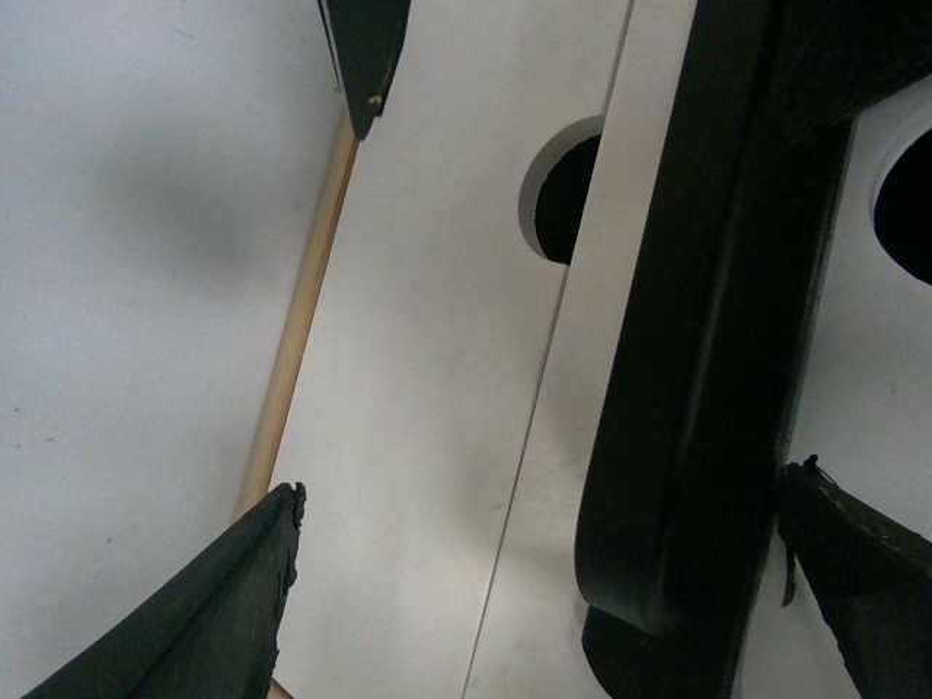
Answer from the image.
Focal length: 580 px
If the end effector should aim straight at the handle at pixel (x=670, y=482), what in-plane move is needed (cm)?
Move 2.3 cm to the right and 1.0 cm up.

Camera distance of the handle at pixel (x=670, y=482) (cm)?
The camera is 8.7 cm from the handle at pixel (x=670, y=482).

